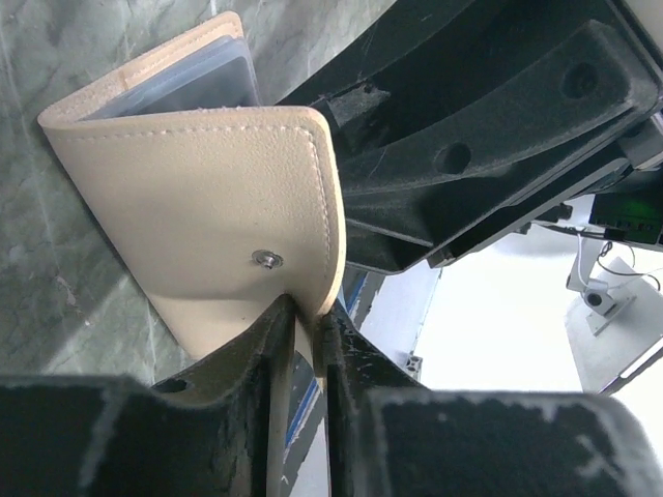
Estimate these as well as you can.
Next: depth of the spot at (173, 371) minus depth of the spot at (202, 312).
=> 27 millimeters
How much distance separates the camera from the metal snap at (267, 259)?
=> 126 millimeters
hey which is further back, the spot at (471, 96) or the spot at (274, 84)
=> the spot at (274, 84)
Looking at this photo, what's the depth of the spot at (258, 381)?
=> 80 millimeters
the depth at the spot at (67, 337)?
=> 129 millimeters
Less than 600 millimeters between the lens and the spot at (611, 269)? Yes or no?
=> no
Please determine how far apart the spot at (471, 96) and the metal snap at (267, 259) are.
=> 79 millimeters
